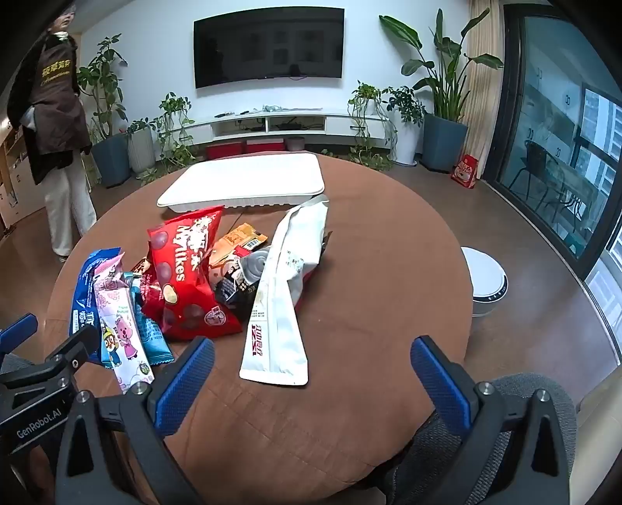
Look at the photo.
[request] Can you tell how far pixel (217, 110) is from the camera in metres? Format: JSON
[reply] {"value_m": 1.822}
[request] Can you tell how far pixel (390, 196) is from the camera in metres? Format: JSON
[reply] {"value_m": 0.452}
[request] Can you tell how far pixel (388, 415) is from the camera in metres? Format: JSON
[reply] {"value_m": 0.165}
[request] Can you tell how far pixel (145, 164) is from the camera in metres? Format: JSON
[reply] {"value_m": 1.792}
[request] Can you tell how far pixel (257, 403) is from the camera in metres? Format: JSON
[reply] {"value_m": 0.175}
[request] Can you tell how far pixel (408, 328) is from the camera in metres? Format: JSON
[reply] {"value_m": 0.231}
